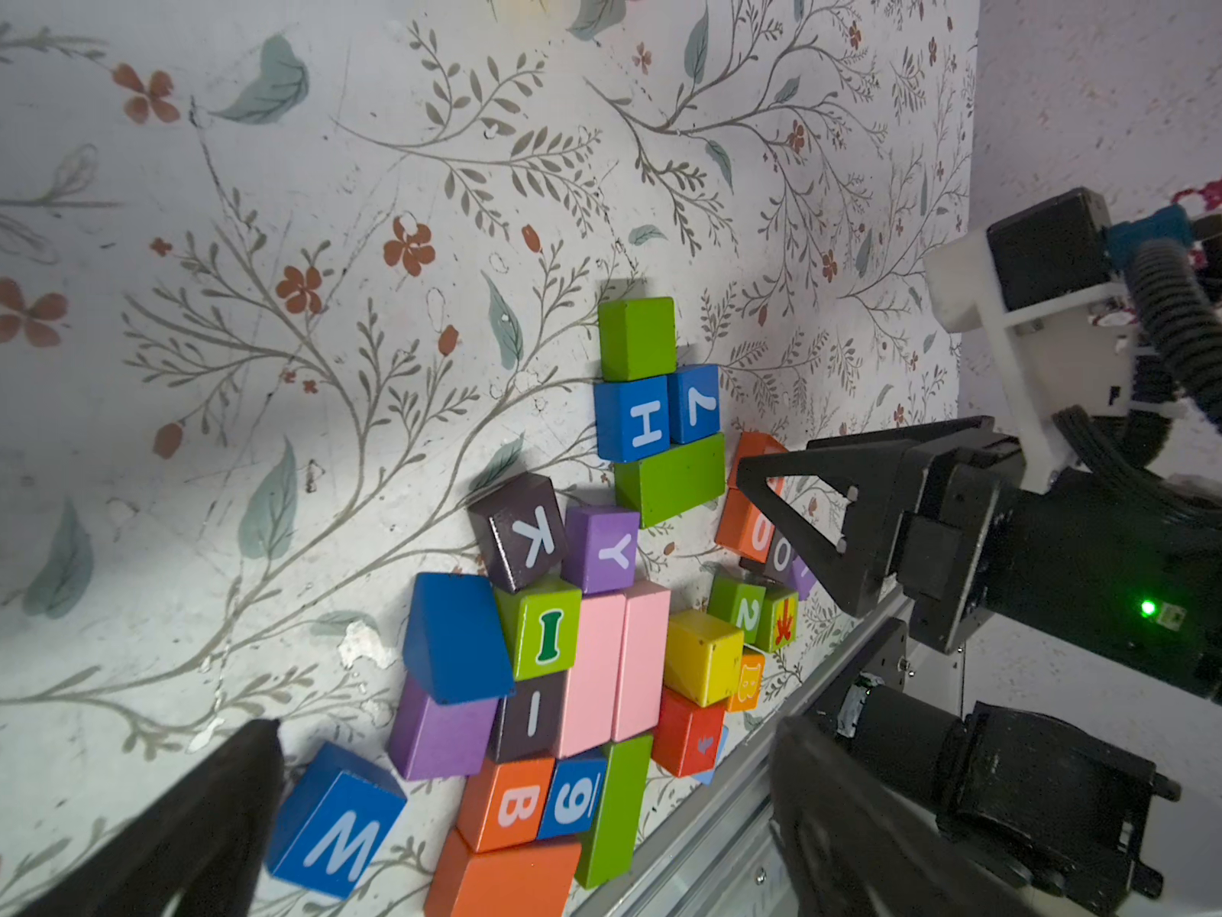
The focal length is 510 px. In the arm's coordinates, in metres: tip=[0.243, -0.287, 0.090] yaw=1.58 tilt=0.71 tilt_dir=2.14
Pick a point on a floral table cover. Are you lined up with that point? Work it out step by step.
Floral table cover: pixel (235, 250)
Going straight down, the gripper lands at: (382, 588)
Offset right in the picture ≈ -0.036 m
Offset up in the picture ≈ 0.096 m
Picture right, in the arm's axes = (cos(yaw), sin(yaw)) = (cos(1.58), sin(1.58)) = (-0.009, 1.000)
Picture up, in the arm's axes = (-sin(yaw), cos(yaw)) = (-1.000, -0.009)
Move = offset right * picture right + offset up * picture up = -0.036 * (-0.009, 1.000) + 0.096 * (-1.000, -0.009) = (-0.096, -0.037) m
Target = tip + move = (0.243, -0.287) + (-0.096, -0.037) = (0.147, -0.324) m
Length of the move = sqrt((-0.096)^2 + (-0.037)^2) = 0.103 m
Lined up (within 0.02 m)? 0.103 >= 0.02, so no
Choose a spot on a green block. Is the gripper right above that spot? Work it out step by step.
Green block: pixel (638, 322)
Going straight down, the gripper lands at: (382, 588)
Offset right in the picture ≈ 0.104 m
Offset up in the picture ≈ 0.087 m
Picture right, in the arm's axes = (cos(yaw), sin(yaw)) = (cos(1.58), sin(1.58)) = (-0.009, 1.000)
Picture up, in the arm's axes = (-sin(yaw), cos(yaw)) = (-1.000, -0.009)
Move = offset right * picture right + offset up * picture up = 0.104 * (-0.009, 1.000) + 0.087 * (-1.000, -0.009) = (-0.088, 0.103) m
Target = tip + move = (0.243, -0.287) + (-0.088, 0.103) = (0.155, -0.184) m
Length of the move = sqrt((-0.088)^2 + 0.103^2) = 0.135 m
Lined up (within 0.02 m)? 0.135 >= 0.02, so no
